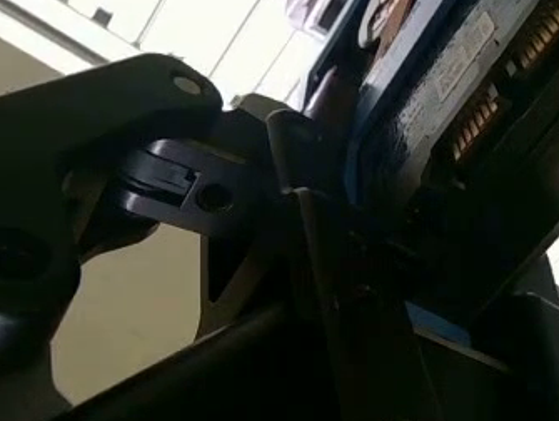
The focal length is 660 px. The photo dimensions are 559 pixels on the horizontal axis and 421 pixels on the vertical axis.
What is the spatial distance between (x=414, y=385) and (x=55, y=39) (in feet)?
1.077

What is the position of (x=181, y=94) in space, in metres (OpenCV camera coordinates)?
(-0.016, -0.019, 0.109)

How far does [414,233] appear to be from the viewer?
0.111 meters

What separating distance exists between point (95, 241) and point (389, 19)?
3.66 inches

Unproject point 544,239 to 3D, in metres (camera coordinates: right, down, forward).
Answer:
(0.042, 0.005, 0.102)

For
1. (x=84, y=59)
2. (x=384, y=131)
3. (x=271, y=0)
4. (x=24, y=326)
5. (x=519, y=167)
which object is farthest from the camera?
(x=84, y=59)

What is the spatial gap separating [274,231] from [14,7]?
0.305 meters

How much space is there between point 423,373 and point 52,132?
5.6 cm

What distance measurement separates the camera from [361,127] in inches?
5.40

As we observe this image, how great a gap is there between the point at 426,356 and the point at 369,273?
1.5 centimetres

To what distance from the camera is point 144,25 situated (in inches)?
13.55

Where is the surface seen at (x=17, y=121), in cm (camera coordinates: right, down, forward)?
(-3.4, -1.2, 8.9)

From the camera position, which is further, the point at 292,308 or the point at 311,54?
the point at 311,54

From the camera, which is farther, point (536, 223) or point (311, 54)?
point (311, 54)

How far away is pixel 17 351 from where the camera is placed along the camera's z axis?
0.228 ft

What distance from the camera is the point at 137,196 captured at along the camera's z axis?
0.107m

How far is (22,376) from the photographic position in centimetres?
7.1

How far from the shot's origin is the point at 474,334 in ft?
0.366

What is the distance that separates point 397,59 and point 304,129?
0.085 feet

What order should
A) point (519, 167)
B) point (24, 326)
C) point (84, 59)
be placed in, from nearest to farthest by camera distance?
1. point (24, 326)
2. point (519, 167)
3. point (84, 59)

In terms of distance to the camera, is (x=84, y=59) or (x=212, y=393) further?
(x=84, y=59)

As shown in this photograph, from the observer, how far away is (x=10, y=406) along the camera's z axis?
0.068m

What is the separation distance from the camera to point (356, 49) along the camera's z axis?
179mm
